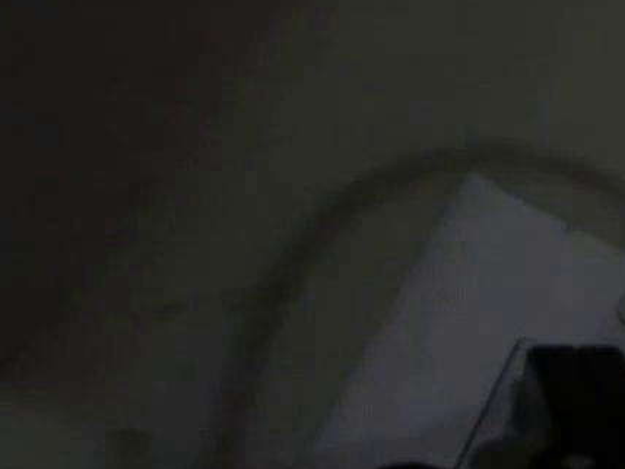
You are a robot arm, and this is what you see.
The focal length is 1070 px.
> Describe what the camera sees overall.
A pale, flat, straight-edged object lies on a dull surface, with a wide dark curved band arching around it. A black shape sits in the lower right corner, and the left side fades into shadow.
> So is the surface at <73, 367> further from the camera than 8 cm, would you say?
yes
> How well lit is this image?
It is very dark, with most of the scene in dim shadow.
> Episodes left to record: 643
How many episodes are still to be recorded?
643 episodes
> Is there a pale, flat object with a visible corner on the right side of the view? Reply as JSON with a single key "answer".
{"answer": "yes"}
